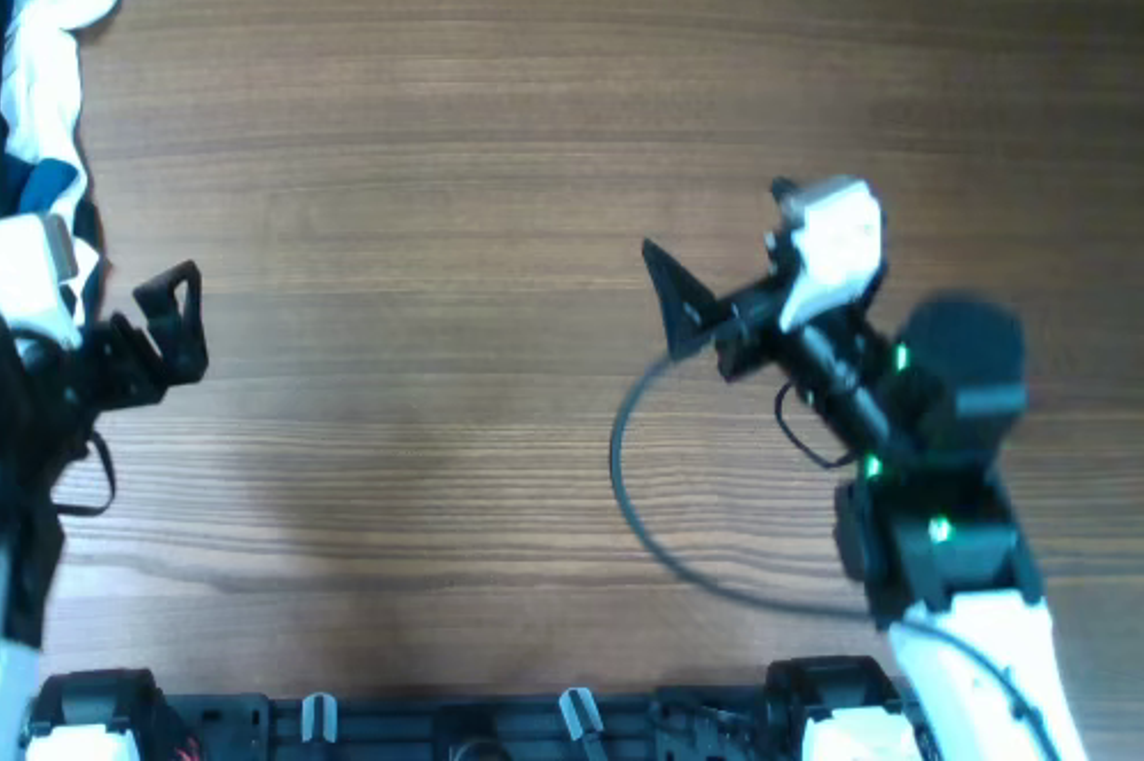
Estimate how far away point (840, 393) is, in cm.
59.7
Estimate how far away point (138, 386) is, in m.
0.633
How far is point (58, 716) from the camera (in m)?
0.675
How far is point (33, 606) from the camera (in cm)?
51.0
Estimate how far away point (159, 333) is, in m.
0.630
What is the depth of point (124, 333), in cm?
61.3
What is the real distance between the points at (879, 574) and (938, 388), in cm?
10.5
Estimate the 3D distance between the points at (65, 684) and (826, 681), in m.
0.508
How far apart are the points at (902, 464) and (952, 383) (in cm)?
5.7
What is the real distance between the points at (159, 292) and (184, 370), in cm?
5.5
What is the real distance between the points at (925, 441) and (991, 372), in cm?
4.7
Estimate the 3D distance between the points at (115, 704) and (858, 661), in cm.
49.9
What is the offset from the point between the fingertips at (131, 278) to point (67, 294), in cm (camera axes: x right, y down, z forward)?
-4.7, 1.0, 1.0
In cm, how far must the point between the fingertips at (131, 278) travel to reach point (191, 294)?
5.7
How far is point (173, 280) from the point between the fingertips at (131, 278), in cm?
7.6
